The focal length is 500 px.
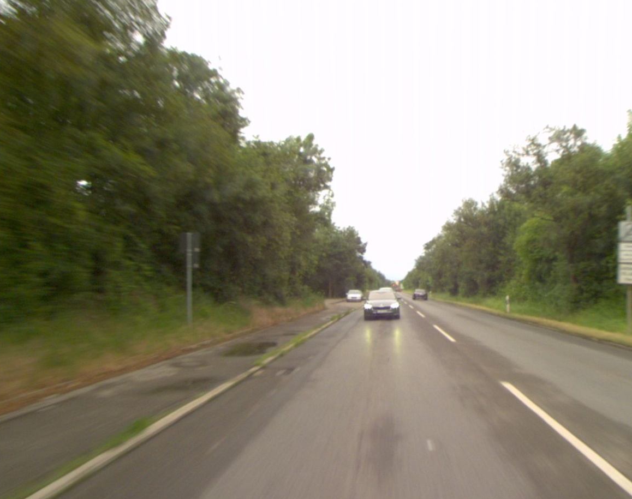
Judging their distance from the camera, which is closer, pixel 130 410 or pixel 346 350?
pixel 130 410

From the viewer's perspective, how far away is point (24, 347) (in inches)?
352

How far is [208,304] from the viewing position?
18.9m

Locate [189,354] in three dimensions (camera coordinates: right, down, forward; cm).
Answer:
(-296, 262, 1254)

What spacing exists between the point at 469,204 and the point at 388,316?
2368cm

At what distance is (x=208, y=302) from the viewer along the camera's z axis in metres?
19.0

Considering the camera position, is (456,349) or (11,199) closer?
(11,199)

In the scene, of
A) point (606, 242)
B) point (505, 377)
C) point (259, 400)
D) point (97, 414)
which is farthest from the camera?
point (606, 242)

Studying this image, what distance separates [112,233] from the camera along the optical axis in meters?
12.8

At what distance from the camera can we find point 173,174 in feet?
47.9

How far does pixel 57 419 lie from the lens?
275 inches

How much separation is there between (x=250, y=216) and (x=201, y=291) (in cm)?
350

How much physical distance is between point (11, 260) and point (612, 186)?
65.3 feet

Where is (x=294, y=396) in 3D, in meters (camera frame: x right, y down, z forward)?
(-0.28, 2.34, 7.80)

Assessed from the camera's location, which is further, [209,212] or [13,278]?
[209,212]

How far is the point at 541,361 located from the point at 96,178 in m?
10.3

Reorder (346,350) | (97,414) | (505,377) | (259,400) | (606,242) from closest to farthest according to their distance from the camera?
1. (97,414)
2. (259,400)
3. (505,377)
4. (346,350)
5. (606,242)

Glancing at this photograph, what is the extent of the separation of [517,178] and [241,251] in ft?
43.0

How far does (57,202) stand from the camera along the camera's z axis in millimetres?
10340

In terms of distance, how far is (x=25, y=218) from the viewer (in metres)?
10.1

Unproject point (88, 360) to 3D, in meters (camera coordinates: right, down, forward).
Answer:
(-3.91, 2.01, 9.36)

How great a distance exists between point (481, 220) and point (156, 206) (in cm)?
3363

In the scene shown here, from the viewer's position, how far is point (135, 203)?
45.4 feet
